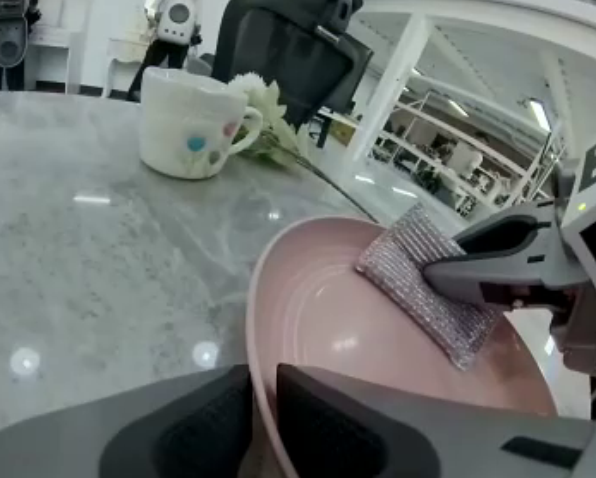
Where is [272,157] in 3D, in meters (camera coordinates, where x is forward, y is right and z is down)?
(0.338, -0.033, -0.110)

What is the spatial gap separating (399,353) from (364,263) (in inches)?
2.84

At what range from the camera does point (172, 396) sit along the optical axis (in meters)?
0.070

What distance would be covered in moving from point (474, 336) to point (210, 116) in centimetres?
28.3

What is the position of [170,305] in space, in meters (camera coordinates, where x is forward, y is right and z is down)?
(0.126, -0.068, 0.036)

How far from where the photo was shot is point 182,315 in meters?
0.125

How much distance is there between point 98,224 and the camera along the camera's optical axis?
0.470 ft

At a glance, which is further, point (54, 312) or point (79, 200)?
point (79, 200)

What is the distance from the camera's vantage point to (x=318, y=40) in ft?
2.084

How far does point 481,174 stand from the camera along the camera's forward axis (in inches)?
108.74

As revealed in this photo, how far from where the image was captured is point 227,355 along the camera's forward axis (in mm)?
119

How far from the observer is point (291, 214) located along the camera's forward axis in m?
0.263

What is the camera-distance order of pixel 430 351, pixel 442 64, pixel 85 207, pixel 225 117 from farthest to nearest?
pixel 442 64 → pixel 225 117 → pixel 430 351 → pixel 85 207

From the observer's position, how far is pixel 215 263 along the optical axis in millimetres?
165

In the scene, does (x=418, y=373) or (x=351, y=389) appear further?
(x=418, y=373)

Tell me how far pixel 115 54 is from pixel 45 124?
3.111m

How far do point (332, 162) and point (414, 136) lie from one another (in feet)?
13.663

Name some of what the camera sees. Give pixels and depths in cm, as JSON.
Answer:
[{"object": "scrubber", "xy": [442, 322], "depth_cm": 19.5}]
